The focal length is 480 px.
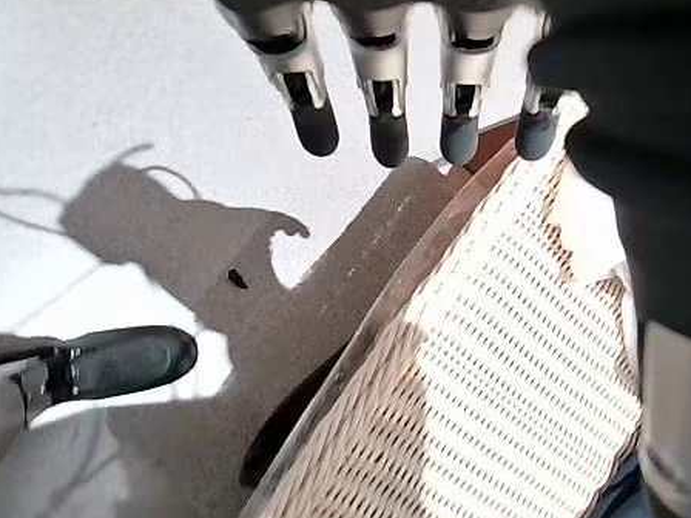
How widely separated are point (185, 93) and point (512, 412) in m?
0.492

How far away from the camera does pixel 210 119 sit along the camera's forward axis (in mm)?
591

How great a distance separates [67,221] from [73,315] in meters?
0.102

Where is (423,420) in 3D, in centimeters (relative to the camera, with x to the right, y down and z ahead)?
(5.3, 10.9, 31.6)

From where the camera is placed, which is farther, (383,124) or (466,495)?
(466,495)

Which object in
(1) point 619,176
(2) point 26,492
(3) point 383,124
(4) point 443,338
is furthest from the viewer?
(2) point 26,492

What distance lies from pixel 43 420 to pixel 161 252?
8.45 inches

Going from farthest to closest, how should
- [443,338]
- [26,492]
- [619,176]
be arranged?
[26,492] → [443,338] → [619,176]

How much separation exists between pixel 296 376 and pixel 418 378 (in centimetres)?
32.7

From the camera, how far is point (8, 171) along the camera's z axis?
552mm

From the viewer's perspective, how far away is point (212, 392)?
588 millimetres

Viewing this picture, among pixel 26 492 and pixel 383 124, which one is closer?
pixel 383 124

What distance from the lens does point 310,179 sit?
0.612 metres

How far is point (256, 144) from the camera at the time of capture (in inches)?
23.63

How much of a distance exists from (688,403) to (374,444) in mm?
264

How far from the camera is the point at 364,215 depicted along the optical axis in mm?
625

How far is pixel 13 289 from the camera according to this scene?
21.59 inches

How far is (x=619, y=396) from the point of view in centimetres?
35.6

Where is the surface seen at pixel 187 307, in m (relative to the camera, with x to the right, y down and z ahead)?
(-0.182, 0.058, 0.585)

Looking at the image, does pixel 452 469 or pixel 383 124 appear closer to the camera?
pixel 383 124

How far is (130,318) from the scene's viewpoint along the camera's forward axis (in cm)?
57.2

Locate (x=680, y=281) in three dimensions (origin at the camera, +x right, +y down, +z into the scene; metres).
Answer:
(0.043, 0.003, 0.058)

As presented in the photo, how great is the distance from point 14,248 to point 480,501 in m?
0.525
